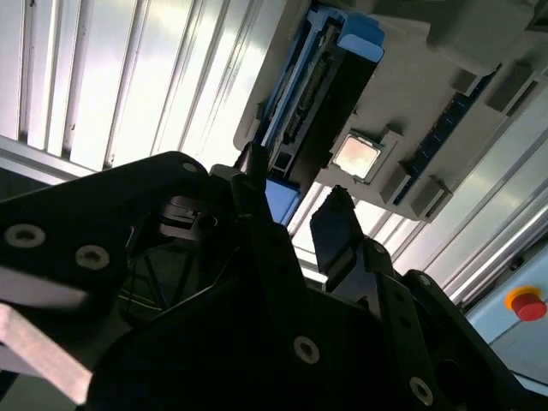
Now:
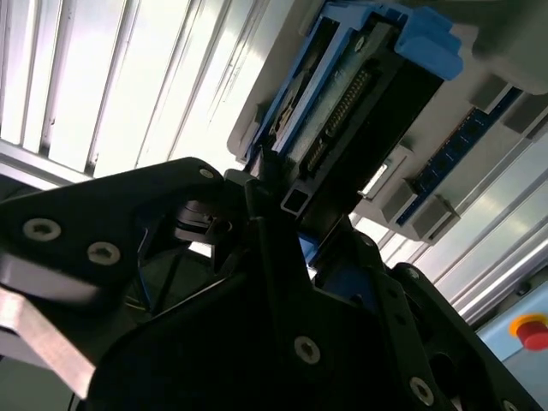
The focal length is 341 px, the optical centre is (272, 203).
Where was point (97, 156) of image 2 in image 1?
[113, 157]
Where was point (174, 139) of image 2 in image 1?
[181, 136]
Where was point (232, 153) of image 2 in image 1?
[238, 149]
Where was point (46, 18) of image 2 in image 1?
[64, 35]
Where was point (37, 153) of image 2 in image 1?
[60, 157]
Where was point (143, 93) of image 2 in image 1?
[152, 97]
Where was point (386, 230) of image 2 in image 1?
[384, 211]
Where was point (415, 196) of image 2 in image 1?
[409, 177]
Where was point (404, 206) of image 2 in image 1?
[399, 187]
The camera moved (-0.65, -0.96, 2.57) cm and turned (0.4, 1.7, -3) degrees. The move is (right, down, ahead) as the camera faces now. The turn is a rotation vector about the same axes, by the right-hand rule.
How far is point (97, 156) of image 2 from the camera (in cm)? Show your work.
In image 1: (113, 157)
Lens distortion: small
Corrected for the turn = (113, 157) rotated by (-0.4, -1.7, 3) degrees = (103, 150)
Disparity in x = 103 - 97 = 6 px, too small to triangulate
Estimated depth ~ 30.0 cm
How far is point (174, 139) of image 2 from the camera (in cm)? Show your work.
In image 1: (181, 136)
Lens distortion: small
Corrected for the turn = (181, 136) rotated by (-0.4, -1.7, 3) degrees = (174, 133)
Disparity in y = 133 - 139 = -6 px, too small to triangulate
Estimated depth ~ 28.8 cm
